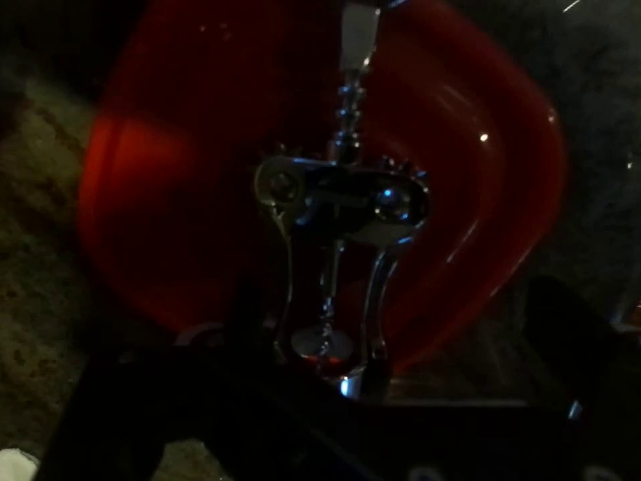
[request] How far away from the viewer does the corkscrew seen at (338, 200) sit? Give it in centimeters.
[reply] approximately 15.9 centimeters
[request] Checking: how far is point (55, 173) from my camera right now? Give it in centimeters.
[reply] approximately 18.6 centimeters
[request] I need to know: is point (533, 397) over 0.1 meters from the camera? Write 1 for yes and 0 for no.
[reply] 1
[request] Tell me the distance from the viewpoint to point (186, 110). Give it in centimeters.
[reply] approximately 16.6 centimeters
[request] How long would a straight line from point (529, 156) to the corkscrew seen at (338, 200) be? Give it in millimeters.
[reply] approximately 67 millimeters
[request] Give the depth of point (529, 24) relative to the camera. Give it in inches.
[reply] approximately 6.2 inches
